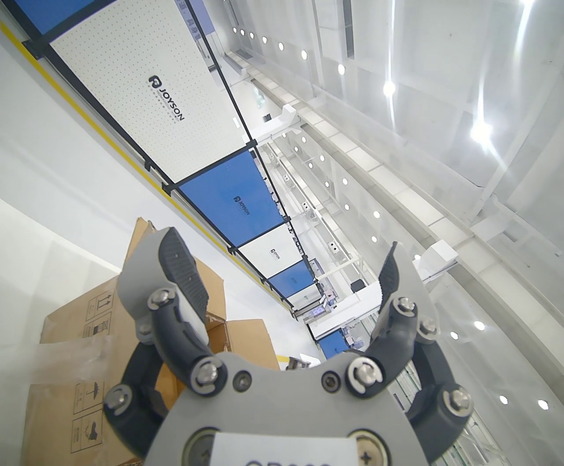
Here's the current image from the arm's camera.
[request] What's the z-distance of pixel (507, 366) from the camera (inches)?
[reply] 182.6
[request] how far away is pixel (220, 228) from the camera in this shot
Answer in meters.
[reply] 3.080
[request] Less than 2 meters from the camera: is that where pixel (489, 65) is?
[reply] no
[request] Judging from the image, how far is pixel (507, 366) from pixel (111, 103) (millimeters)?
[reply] 8752
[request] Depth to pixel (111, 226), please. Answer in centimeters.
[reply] 137.3
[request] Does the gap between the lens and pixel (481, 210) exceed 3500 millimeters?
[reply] yes
